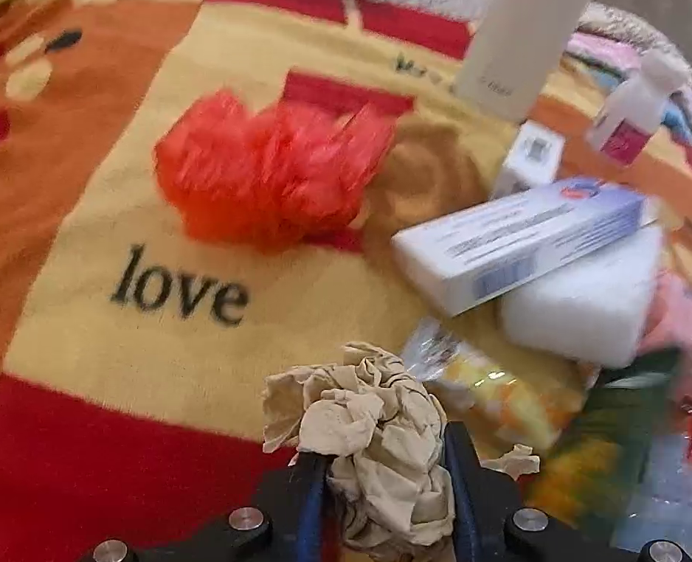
**distance camera the yellow snack wrapper at column 488, row 391
Report lengths in cm.**
15.4 centimeters

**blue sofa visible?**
No

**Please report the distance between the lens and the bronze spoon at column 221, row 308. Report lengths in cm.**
Bronze spoon not found

**Compute the norm of the vector from the point at column 564, row 123 to the point at column 564, row 171. Report lengths in cm.**
8.7 centimeters

**Distance, the white block at column 584, row 302 to the point at column 645, row 384? Report lengths in cm.**
4.7 centimeters

**how far between the point at column 92, row 439 and the point at column 691, row 280
Report lengths in cm.**
36.0 centimeters

**is the crumpled red plastic bag at column 267, row 177 closer than 30 centimeters to the camera**
Yes

**The green packet is how far from the camera? Report lengths in cm.**
14.3 centimeters

